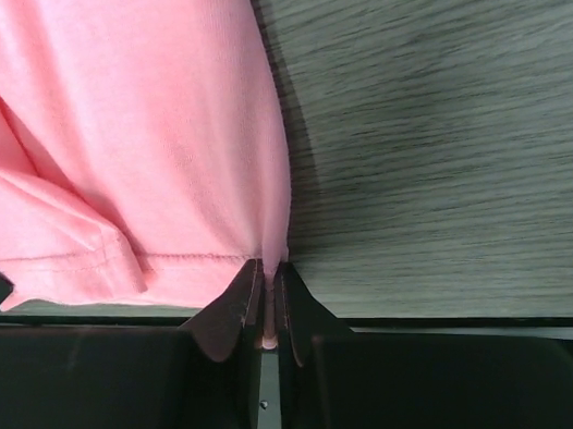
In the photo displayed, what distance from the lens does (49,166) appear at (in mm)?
157

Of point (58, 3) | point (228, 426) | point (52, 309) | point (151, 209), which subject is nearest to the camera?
point (228, 426)

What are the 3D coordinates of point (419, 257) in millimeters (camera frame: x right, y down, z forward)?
(40, 13, 129)

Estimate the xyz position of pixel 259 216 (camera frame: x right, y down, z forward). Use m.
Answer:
(-0.009, 0.001, 0.136)

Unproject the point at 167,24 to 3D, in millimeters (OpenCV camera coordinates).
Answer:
(-32, -51, 114)

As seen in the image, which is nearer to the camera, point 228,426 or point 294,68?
point 228,426

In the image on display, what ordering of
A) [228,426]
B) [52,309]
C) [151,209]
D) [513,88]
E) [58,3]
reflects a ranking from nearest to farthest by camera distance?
[228,426]
[513,88]
[58,3]
[151,209]
[52,309]

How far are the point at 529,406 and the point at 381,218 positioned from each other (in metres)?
0.096

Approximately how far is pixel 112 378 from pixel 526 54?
0.101 m

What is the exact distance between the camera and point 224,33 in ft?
0.359

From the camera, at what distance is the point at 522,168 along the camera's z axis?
4.16 inches

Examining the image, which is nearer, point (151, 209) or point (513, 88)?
point (513, 88)

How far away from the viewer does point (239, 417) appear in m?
0.078

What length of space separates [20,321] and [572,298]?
10.93 inches

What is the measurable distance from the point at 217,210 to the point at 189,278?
0.116 ft

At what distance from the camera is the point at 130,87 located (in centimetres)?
12.8

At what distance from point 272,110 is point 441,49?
0.146 feet

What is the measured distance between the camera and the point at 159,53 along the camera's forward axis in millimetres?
119

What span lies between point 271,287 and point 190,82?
6.8 cm

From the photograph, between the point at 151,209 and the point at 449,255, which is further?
the point at 151,209

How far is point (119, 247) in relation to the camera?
0.530ft

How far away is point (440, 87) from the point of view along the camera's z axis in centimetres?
10.2

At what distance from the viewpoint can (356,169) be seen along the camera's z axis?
4.76 inches
